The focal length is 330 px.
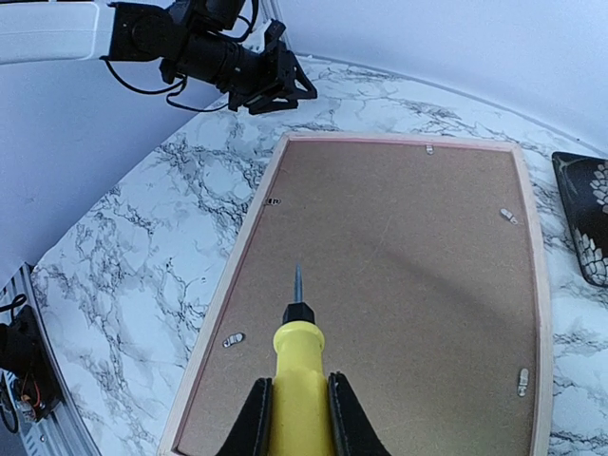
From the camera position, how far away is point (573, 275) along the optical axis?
25.7 cm

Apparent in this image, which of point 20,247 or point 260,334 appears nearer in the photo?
point 260,334

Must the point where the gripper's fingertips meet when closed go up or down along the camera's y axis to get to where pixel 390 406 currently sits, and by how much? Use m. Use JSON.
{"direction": "down", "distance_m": 0.095}

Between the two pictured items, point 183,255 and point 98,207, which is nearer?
point 183,255

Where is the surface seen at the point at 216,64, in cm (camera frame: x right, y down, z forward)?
(-8.8, -17.7, 32.2)

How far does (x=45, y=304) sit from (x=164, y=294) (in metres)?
0.246

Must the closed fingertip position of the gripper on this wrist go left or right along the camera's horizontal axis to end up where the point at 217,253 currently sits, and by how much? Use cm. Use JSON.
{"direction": "left", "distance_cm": 9.5}

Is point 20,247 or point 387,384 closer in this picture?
point 387,384

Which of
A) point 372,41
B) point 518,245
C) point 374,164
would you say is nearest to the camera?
point 518,245

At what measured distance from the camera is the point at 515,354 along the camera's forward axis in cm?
22.6

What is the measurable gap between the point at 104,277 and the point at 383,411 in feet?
1.281

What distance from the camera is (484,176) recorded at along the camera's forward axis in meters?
0.343

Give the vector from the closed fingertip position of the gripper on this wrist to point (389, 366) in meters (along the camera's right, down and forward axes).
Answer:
(0.077, 0.067, 0.159)

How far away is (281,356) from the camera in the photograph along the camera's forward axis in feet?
0.320

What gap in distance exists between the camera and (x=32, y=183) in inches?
17.42

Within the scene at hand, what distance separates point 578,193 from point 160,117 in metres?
0.700

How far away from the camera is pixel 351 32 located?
0.556 meters

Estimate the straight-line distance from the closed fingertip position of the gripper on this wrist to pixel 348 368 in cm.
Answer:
18.5

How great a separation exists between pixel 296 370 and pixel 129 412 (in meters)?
0.306

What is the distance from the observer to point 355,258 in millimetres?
321

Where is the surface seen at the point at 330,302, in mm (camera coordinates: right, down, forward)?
(32, 72, 301)

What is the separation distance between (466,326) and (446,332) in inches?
0.82

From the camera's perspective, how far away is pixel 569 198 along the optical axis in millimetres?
293

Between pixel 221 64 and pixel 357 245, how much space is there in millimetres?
245

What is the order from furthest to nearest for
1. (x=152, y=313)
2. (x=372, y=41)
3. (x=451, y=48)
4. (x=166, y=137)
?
(x=166, y=137) → (x=372, y=41) → (x=451, y=48) → (x=152, y=313)

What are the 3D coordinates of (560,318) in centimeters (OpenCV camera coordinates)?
(25.8, 9.1, 23.8)

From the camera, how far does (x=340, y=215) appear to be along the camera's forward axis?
358 millimetres
